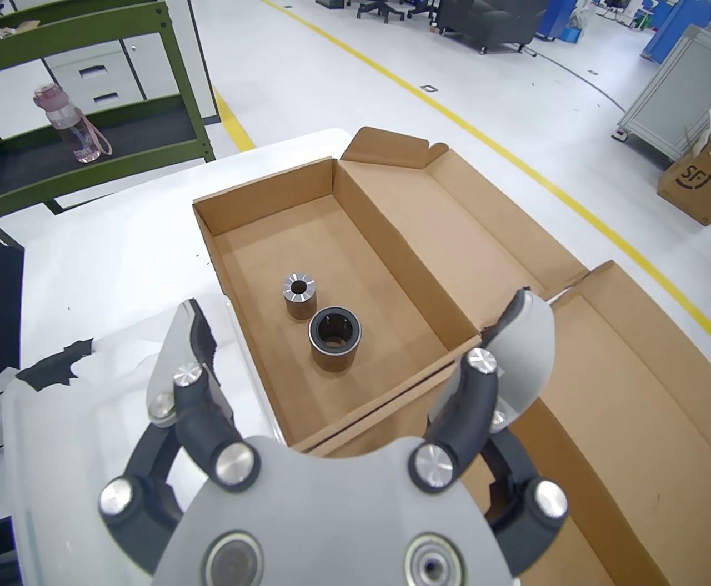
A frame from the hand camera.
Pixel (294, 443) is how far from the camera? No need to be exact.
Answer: 10 in
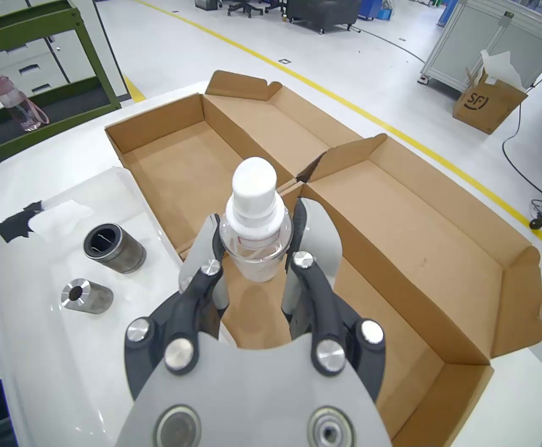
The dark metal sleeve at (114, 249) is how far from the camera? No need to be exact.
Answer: 10 in
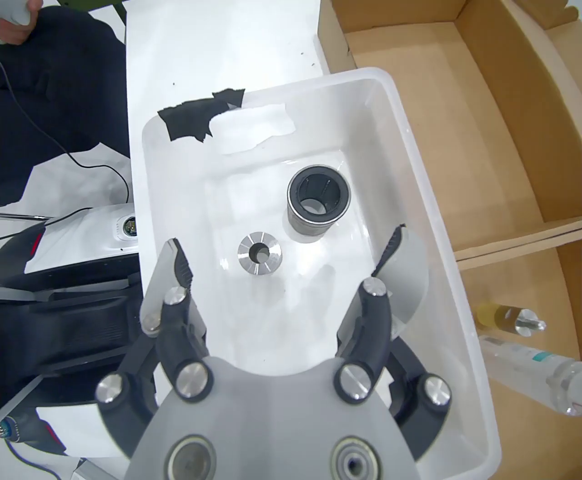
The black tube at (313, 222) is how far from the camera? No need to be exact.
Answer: 7 in
